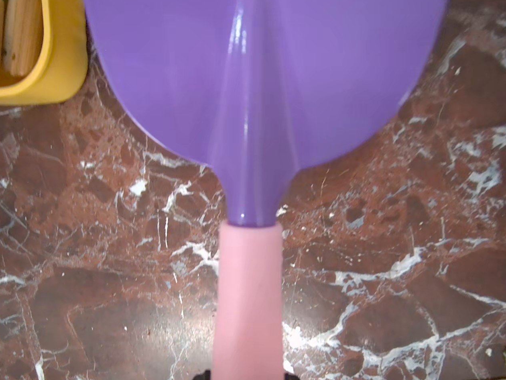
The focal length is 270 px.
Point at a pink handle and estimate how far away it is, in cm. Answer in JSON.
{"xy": [248, 374], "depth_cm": 7.2}
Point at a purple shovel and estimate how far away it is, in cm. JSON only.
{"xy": [259, 80], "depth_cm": 6.1}
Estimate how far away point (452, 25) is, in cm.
23.8
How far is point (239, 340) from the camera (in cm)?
7.1
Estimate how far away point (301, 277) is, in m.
0.287
